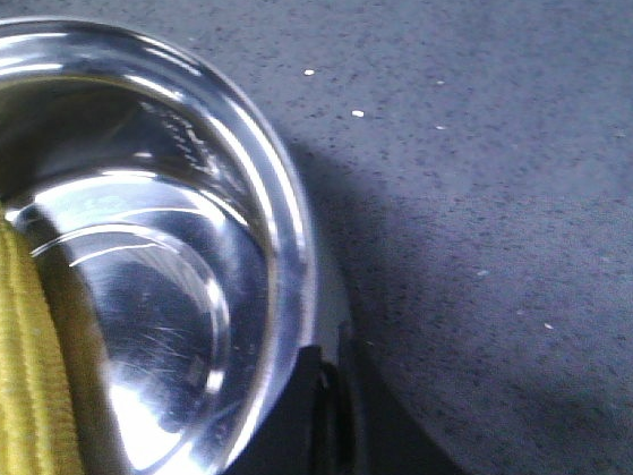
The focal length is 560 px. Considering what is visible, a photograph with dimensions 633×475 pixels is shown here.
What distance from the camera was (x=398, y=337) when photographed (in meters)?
0.296

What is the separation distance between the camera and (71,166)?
27.5 centimetres

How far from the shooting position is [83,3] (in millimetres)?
406

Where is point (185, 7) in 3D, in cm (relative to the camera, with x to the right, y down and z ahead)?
(-9.2, -16.1, 39.4)

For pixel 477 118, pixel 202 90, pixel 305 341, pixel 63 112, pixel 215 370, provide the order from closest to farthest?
pixel 305 341
pixel 202 90
pixel 63 112
pixel 215 370
pixel 477 118

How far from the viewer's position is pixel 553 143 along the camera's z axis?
0.327m

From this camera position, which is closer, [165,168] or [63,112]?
[63,112]

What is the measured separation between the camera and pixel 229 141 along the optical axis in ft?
0.652

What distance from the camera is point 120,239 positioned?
29.1 centimetres

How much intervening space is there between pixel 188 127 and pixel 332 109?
0.493 feet

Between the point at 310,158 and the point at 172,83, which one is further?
the point at 310,158

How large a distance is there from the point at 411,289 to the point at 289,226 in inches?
5.65

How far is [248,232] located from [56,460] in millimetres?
121

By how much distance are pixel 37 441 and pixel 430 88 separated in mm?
280

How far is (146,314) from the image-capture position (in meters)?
0.279

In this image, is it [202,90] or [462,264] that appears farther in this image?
[462,264]

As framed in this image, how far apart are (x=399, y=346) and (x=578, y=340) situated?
9.1 cm

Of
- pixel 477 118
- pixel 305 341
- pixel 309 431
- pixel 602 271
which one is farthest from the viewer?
pixel 477 118

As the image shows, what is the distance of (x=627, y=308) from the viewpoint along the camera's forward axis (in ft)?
0.949

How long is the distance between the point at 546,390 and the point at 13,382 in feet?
0.791

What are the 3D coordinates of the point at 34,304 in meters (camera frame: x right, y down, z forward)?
(-0.126, 0.030, 0.252)

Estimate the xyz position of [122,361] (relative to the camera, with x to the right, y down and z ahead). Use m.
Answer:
(-0.093, 0.059, 0.271)

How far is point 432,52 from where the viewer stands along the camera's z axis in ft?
1.179
